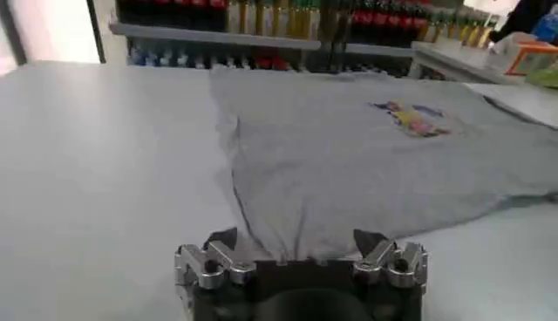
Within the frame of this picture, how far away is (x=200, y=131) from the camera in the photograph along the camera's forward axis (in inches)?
14.40

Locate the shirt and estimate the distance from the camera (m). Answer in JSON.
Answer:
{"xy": [384, 157], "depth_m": 0.362}

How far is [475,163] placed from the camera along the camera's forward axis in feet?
1.24

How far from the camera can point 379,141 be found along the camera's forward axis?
0.40m

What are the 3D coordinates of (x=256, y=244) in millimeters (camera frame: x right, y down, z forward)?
(-18, 62, 224)

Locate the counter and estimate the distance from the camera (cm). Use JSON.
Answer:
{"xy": [97, 174], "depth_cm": 27.2}

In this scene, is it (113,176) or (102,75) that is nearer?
(113,176)

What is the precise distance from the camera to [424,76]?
153.0cm

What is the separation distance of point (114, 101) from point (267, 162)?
0.25 metres

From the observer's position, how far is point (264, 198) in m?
0.27

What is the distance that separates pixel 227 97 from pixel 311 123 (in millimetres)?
149

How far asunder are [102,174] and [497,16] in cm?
196.4

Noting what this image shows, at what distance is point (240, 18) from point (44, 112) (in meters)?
1.05

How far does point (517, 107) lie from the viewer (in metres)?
0.62

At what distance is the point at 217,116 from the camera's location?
0.41 metres

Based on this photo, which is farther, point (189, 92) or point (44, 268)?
point (189, 92)

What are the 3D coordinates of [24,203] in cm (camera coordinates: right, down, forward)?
(-20.7, 3.2, 23.2)

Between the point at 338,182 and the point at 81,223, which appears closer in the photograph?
the point at 81,223

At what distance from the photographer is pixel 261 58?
1419 millimetres
